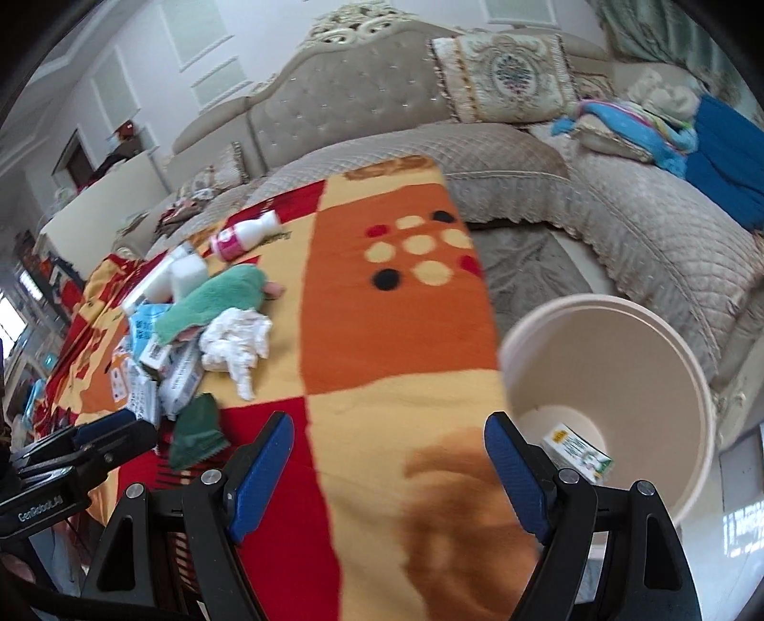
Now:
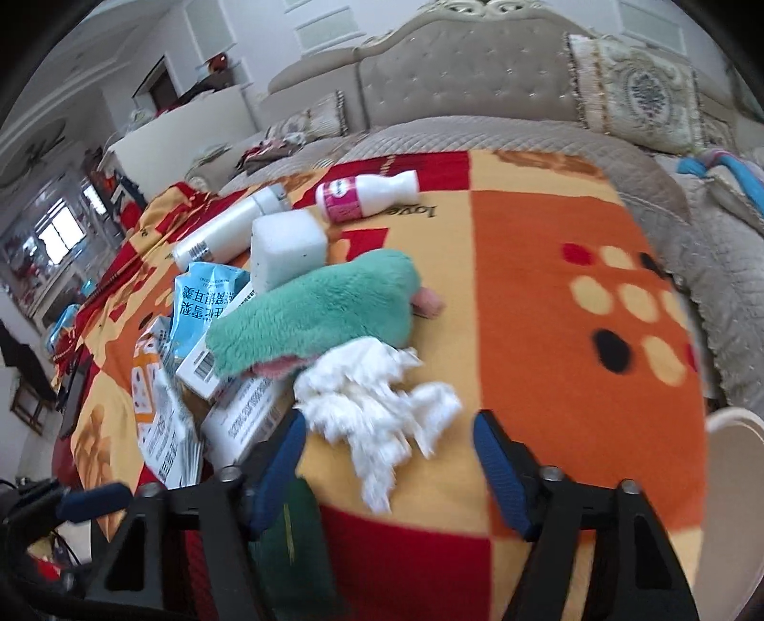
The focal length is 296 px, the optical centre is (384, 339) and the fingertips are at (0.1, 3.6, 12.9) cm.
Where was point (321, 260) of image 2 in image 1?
[206, 277]
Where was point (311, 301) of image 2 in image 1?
[202, 298]
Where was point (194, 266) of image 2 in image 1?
[139, 308]
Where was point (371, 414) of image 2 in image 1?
[232, 342]
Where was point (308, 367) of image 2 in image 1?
[204, 330]
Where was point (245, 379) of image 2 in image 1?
[178, 357]
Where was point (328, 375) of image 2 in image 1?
[214, 332]
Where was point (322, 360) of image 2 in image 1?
[210, 325]
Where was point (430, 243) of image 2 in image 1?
[283, 257]
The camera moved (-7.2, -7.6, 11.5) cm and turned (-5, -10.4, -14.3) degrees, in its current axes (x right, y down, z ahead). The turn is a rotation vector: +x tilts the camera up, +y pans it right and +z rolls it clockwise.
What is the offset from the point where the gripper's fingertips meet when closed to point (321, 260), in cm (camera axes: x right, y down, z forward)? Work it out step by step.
In image 1: (206, 277)
Lens distortion: too large to triangulate
Depth by eye: about 14.5 cm
Right of the camera: about -3.3 cm
Down from the camera: about -4.1 cm
From the fingertips = (right, down, depth) - fingertips = (-3.3, -4.1, 14.5) - (0.1, 3.6, 12.9) = (-3.4, -7.7, 1.6) cm
Would closing now pinch that exact spot? no
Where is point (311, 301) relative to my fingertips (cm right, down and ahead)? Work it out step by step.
In image 1: (202, 298)
Lens distortion: too large to triangulate
Depth by eye: about 13.9 cm
Right of the camera = (x - centre x) * depth / focal length = (311 - 384) * 13.9 / 296 = -3.4 cm
Down from the camera = (y - centre y) * depth / focal length = (301 - 339) * 13.9 / 296 = -1.8 cm
From the fingertips = (right, down, depth) - fingertips = (-3.4, -1.8, 13.9) - (0.1, 3.6, 12.9) = (-3.5, -5.4, 1.0) cm
Would closing now pinch that exact spot? no
